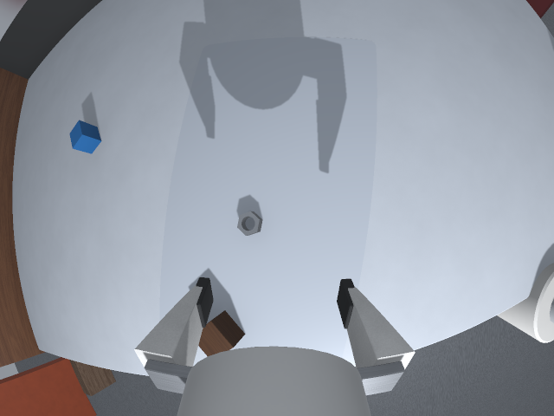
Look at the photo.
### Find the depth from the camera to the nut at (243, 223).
22.6 centimetres

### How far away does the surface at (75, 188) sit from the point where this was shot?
29.9 centimetres

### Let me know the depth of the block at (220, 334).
19.8 centimetres

